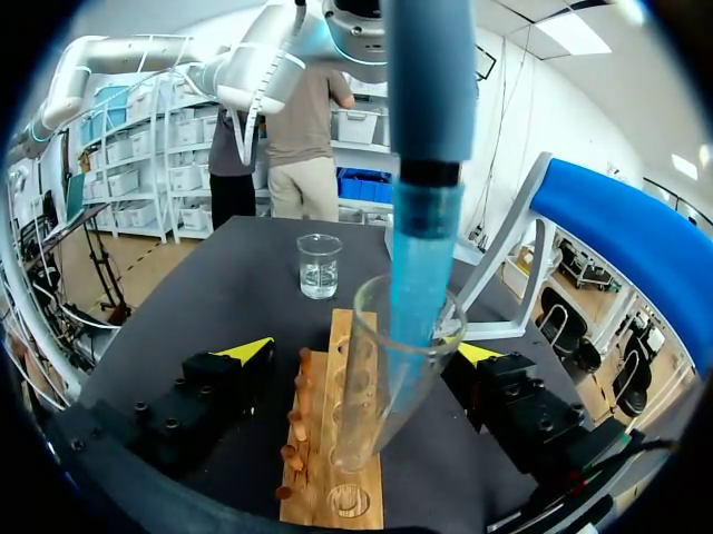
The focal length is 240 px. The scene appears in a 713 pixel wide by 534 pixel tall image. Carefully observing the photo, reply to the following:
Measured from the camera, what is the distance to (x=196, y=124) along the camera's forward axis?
4.498ft

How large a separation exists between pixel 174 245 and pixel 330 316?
7.820 ft

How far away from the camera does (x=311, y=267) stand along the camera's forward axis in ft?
1.058

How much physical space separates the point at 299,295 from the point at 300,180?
0.893 m

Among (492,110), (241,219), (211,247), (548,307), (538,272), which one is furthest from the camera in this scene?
(492,110)

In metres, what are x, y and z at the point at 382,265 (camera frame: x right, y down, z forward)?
(0.042, 0.010, 0.463)

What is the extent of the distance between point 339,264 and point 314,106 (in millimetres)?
875

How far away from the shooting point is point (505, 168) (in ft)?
6.837

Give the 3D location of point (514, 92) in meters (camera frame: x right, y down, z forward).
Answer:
(1.653, -1.810, 1.637)

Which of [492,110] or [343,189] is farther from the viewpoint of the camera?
[492,110]

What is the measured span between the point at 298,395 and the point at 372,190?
1587 millimetres

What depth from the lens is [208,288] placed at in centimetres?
33.1

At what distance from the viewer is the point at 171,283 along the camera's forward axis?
319 millimetres

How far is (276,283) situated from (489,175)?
8.019ft

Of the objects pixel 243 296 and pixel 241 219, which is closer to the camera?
pixel 243 296

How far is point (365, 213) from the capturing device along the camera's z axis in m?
2.134

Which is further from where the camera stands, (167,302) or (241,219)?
(241,219)

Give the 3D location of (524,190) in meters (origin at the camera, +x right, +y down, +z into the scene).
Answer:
(0.180, -0.077, 0.206)

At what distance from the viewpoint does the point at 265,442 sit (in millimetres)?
155

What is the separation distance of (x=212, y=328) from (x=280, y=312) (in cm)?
10.4

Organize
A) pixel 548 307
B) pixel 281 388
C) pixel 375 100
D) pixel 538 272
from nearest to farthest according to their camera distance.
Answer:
pixel 281 388 → pixel 538 272 → pixel 548 307 → pixel 375 100

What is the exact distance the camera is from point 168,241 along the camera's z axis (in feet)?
6.113

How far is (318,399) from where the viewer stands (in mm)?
193
